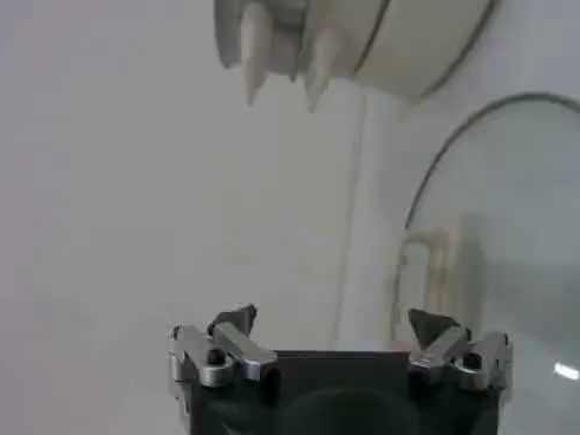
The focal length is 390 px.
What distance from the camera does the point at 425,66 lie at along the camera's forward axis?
36.1 centimetres

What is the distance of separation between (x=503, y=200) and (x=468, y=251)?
53 mm

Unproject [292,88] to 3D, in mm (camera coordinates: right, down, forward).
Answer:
(5, -222, 670)

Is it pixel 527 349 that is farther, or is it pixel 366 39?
pixel 366 39

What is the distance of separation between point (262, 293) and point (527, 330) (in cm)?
47.4

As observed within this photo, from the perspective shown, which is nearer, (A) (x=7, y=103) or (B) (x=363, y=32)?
(B) (x=363, y=32)

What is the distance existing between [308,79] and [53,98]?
47.4 cm

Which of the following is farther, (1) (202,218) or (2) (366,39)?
(1) (202,218)

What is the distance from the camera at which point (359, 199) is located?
64.8cm

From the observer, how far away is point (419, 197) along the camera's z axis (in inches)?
15.87

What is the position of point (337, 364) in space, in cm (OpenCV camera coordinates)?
(1.6, 5.0, 13.3)

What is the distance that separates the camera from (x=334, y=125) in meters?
0.676

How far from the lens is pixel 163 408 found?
2.089ft

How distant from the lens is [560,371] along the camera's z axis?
20.3 centimetres

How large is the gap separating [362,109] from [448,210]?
0.378 m

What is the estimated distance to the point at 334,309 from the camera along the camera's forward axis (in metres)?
0.673

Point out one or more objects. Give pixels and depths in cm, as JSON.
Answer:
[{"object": "lid", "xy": [542, 254], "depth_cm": 22.5}]

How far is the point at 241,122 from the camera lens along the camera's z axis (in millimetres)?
659
